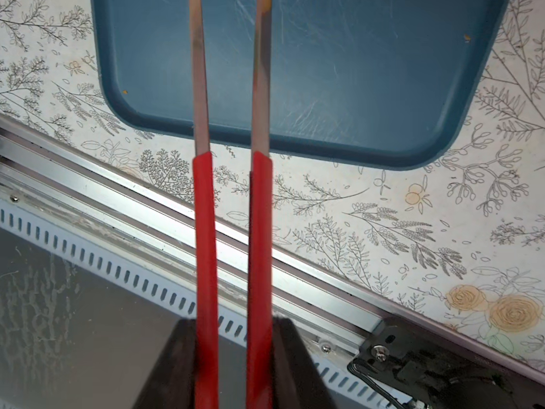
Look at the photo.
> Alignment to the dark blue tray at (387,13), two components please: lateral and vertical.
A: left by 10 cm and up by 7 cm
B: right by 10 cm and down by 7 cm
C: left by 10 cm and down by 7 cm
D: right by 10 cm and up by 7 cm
D
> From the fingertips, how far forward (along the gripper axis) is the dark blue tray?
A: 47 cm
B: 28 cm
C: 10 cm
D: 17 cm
D
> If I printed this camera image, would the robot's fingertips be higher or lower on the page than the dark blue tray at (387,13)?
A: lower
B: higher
A
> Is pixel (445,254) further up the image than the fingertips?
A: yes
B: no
A
